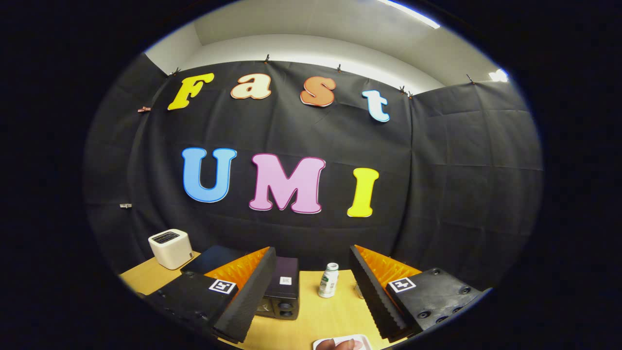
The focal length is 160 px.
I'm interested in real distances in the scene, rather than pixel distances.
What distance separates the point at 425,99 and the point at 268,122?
1.21 meters

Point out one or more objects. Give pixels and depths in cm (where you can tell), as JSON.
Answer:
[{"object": "small white bottle", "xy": [329, 280], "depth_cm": 42.6}, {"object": "black toaster oven", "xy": [283, 287], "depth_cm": 30.5}, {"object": "white boxy appliance", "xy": [170, 248]}, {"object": "wooden table", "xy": [320, 316]}]

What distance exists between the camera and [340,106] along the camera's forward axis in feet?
2.82

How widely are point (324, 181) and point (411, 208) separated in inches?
25.15

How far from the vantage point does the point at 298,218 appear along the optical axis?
0.77 meters

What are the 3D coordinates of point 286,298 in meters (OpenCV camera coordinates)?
(-0.065, 0.303, 0.259)

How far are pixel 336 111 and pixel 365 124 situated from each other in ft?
0.65

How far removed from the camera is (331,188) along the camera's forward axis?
817 mm

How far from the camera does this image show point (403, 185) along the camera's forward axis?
939mm

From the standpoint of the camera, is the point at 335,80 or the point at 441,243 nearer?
the point at 441,243

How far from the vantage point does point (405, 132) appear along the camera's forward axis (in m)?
0.97

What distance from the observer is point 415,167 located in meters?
0.95

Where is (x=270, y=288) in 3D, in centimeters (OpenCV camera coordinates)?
(-11.0, 29.7, 28.9)

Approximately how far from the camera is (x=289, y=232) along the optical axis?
2.483ft

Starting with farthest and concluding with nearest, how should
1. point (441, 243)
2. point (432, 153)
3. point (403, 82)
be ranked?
point (403, 82) > point (432, 153) > point (441, 243)

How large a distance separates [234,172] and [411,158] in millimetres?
1123

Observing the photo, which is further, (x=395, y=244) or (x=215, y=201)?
(x=395, y=244)

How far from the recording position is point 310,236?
2.557 feet
